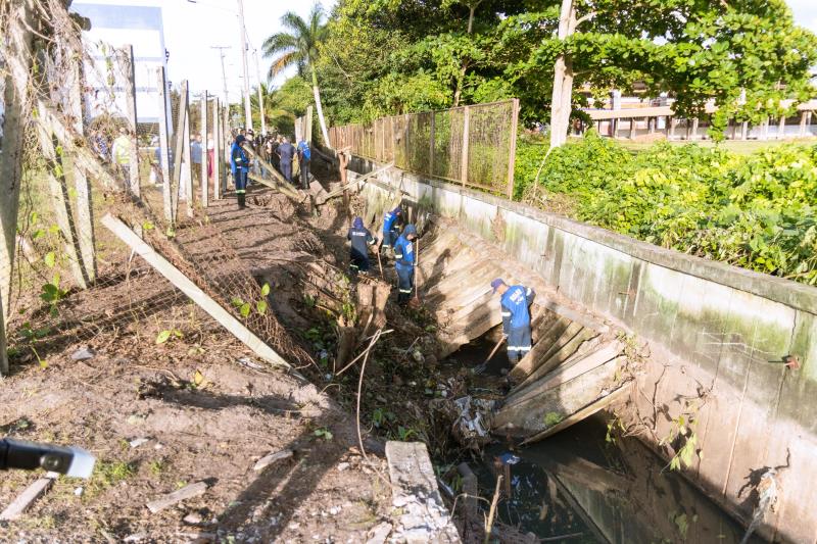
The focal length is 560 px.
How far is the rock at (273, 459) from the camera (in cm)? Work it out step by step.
Opposite edges: (252, 467), (292, 450)
Physical span ≈ 25.7 cm
Span in the image = √((292 − 252)² + (467 − 450)²) = 43 px
Distance = focal length × physical span ÷ span in the image = 560 × 25.7 ÷ 43 = 334.7 cm
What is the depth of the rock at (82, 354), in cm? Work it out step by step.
Opposite edges: (71, 355), (94, 352)
Physical span ≈ 18.2 cm
Span in the image = √((94 − 71)² + (355 − 352)²) = 23 px
Distance = focal length × physical span ÷ span in the image = 560 × 18.2 ÷ 23 = 443.1 cm
